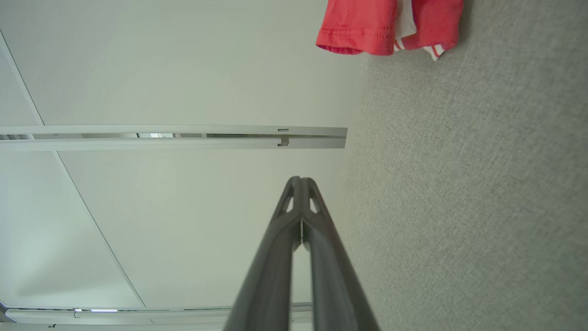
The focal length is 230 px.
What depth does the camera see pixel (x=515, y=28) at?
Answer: Close to 117 mm.
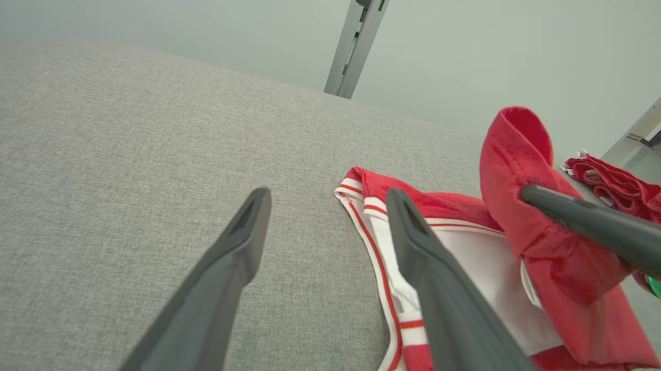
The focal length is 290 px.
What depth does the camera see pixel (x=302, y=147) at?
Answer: Close to 283 mm.
